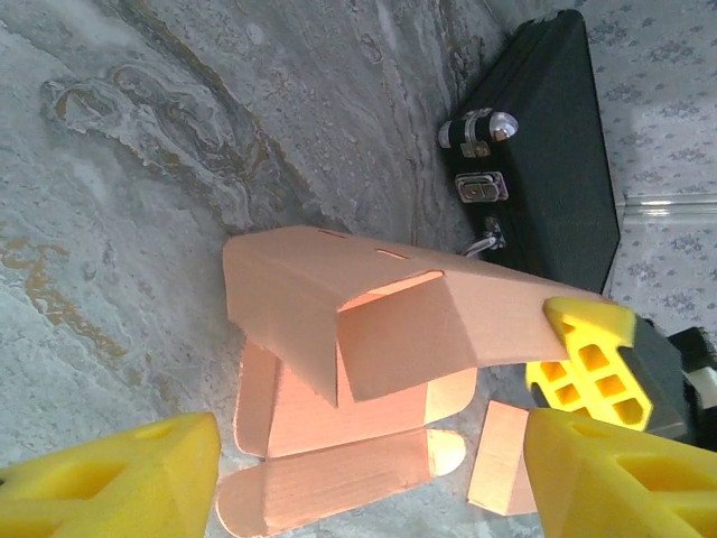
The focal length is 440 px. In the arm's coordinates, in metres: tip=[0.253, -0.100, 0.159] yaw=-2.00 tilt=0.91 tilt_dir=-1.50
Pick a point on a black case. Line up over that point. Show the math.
Black case: at (523, 148)
Going straight down, the gripper lands at: (118, 337)
Error right in the picture ~ 0.263 m
Error up in the picture ~ 0.113 m
Picture right, in the arm's axes = (cos(yaw), sin(yaw)) = (cos(-2.00), sin(-2.00)) = (-0.416, -0.909)
Picture up, in the arm's axes = (-sin(yaw), cos(yaw)) = (0.909, -0.416)
Move = error right * picture right + error up * picture up = 0.263 * (-0.416, -0.909) + 0.113 * (0.909, -0.416) = (-0.007, -0.286) m
Target = tip + move = (0.253, -0.100) + (-0.007, -0.286) = (0.246, -0.386) m
Length of the move = sqrt((-0.007)**2 + (-0.286)**2) = 0.286 m
Lined up before moving (within 0.02 m)? 0.286 >= 0.02, so no
